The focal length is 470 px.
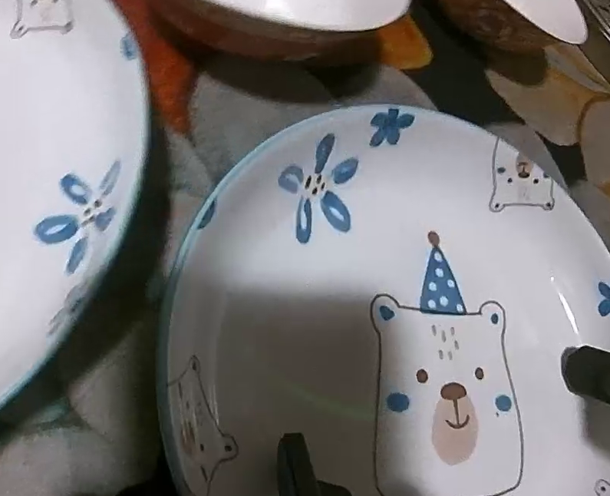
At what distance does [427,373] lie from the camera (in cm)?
15.2

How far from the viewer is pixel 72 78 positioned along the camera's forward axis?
0.447 feet

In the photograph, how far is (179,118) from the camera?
166 millimetres

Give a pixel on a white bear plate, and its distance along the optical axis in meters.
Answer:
[397, 355], 0.151 meters

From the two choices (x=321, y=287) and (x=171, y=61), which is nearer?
(x=321, y=287)

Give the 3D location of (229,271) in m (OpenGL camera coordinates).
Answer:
(-0.021, -0.006, -0.131)

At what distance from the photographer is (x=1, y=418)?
0.366 feet

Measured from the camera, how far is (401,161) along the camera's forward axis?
0.167m

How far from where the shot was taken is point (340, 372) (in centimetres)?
14.1

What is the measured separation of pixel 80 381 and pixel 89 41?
0.108 meters

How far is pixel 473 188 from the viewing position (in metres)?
0.177

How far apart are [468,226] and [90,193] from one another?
136mm

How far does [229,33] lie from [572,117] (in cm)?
23.8

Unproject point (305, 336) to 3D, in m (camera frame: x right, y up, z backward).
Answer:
(0.000, -0.026, -0.141)

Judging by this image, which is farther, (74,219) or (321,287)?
(321,287)

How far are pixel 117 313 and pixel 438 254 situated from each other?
0.374ft

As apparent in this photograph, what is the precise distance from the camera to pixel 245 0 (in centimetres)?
17.8

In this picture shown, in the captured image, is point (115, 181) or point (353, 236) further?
point (353, 236)
